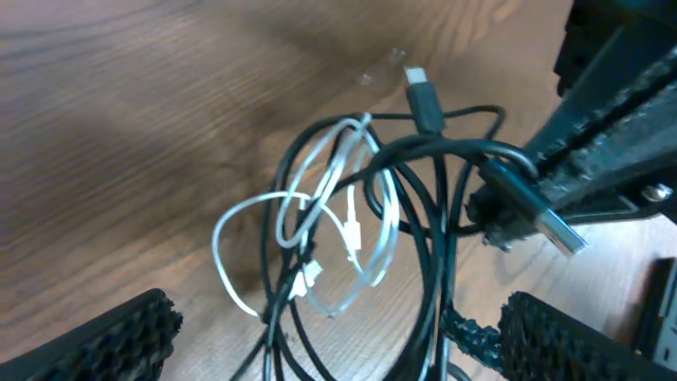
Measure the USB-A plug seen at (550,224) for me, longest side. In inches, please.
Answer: 1.4in.
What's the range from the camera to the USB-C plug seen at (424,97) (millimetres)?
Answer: 134mm.
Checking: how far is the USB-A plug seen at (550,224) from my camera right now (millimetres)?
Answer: 98mm.
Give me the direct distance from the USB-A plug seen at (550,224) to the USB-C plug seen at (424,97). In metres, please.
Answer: 0.065m.
